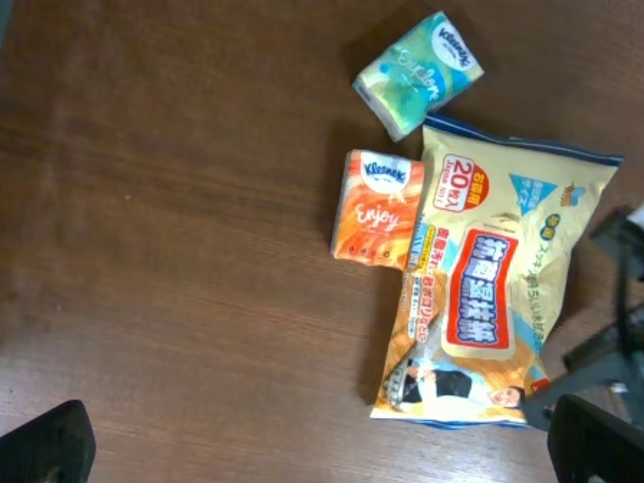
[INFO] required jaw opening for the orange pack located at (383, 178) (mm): 51
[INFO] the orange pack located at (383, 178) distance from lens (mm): 308
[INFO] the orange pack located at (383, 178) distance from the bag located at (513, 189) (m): 0.092
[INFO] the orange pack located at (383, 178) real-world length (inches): 2.9
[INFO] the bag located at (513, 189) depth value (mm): 319
